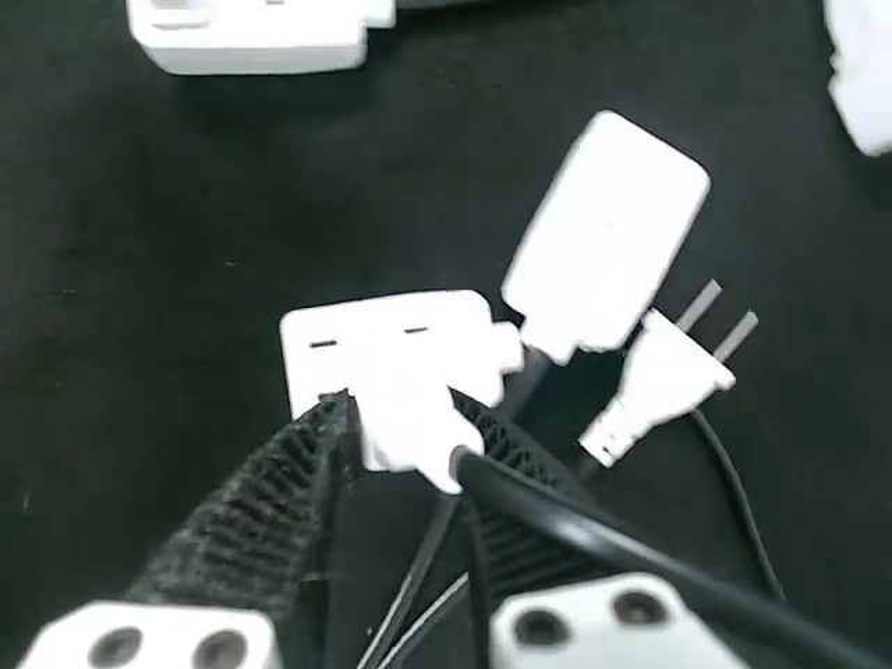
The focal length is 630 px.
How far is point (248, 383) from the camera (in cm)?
15.7
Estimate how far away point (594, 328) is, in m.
0.14
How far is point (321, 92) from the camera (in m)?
0.15
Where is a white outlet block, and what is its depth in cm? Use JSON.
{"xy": [378, 339], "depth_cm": 13.4}
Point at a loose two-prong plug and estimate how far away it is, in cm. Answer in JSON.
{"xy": [672, 368], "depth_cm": 14.8}
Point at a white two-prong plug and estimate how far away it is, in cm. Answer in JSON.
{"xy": [407, 416], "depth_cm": 12.2}
